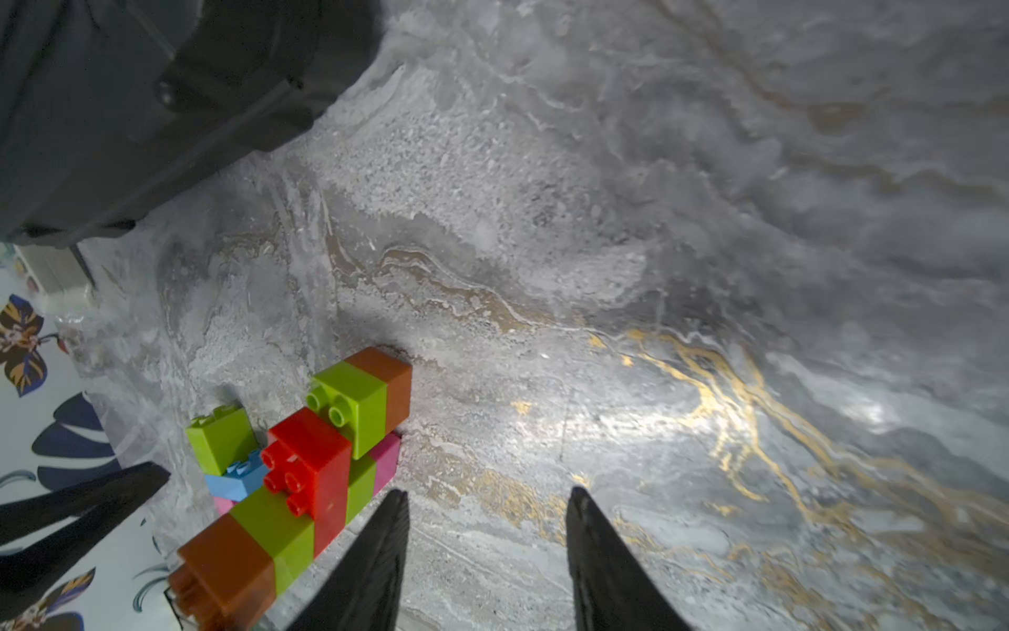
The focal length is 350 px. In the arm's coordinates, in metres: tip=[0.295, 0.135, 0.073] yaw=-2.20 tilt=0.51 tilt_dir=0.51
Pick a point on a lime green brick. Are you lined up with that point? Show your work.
Lime green brick: pixel (281, 533)
Going straight down, the gripper lands at: (562, 399)
Offset right in the picture ≈ -0.099 m
Offset up in the picture ≈ -0.052 m
Picture right, in the arm's axes = (cos(yaw), sin(yaw)) = (cos(-2.20), sin(-2.20)) = (-0.589, -0.808)
Picture up, in the arm's axes = (-sin(yaw), cos(yaw)) = (0.808, -0.589)
Move = offset right · picture right + offset up · picture up = -0.099 · (-0.589, -0.808) + (-0.052) · (0.808, -0.589) = (0.016, 0.111) m
Target = tip + move = (0.295, 0.135) + (0.016, 0.111) = (0.311, 0.246) m
Length of the move = √(0.016² + 0.111²) = 0.112 m
Lined up (within 0.02 m)? 0.112 ≥ 0.02, so no
